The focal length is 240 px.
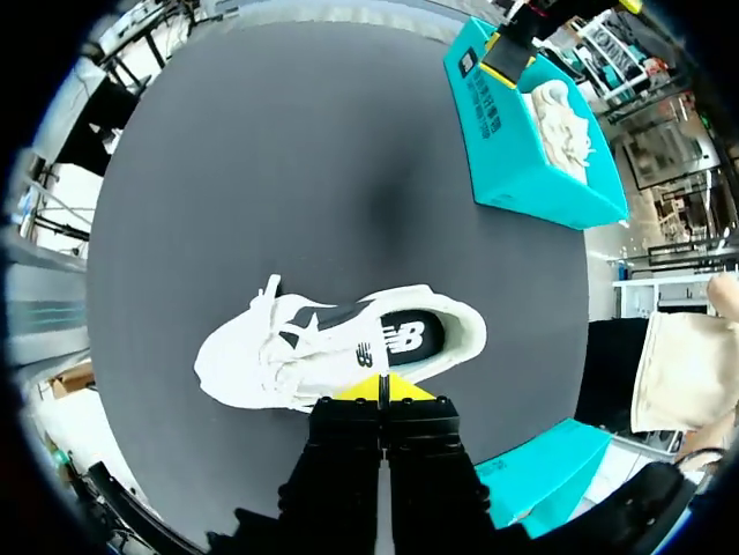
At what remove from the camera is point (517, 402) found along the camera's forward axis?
333 millimetres

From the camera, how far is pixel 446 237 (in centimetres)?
30.7

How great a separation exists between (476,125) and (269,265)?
348 millimetres

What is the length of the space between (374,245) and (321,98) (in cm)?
24.5

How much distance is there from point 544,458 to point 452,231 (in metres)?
0.425

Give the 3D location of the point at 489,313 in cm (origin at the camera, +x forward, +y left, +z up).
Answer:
(32.0, -14.6, -4.1)

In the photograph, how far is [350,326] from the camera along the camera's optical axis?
0.182 metres

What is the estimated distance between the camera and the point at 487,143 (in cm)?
27.4

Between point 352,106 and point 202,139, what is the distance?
230mm

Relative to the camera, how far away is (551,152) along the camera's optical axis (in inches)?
12.82

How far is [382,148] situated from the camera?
29.2 centimetres

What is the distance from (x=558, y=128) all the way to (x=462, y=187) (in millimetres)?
268

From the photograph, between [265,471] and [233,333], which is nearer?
[233,333]

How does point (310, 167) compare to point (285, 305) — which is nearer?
point (285, 305)

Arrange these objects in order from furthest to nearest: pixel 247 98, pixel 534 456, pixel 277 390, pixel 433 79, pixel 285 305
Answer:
pixel 433 79 > pixel 534 456 > pixel 247 98 > pixel 285 305 > pixel 277 390

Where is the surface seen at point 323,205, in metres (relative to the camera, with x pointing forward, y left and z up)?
(0.270, 0.073, 0.094)

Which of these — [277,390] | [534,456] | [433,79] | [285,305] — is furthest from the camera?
[433,79]

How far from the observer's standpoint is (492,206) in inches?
13.03

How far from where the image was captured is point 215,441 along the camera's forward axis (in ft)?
0.707

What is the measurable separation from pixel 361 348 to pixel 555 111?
0.531 metres

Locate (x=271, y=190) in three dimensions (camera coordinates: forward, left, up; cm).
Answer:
(25.5, 13.7, 11.4)

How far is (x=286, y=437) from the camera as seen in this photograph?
244 mm

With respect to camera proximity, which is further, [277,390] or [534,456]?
[534,456]
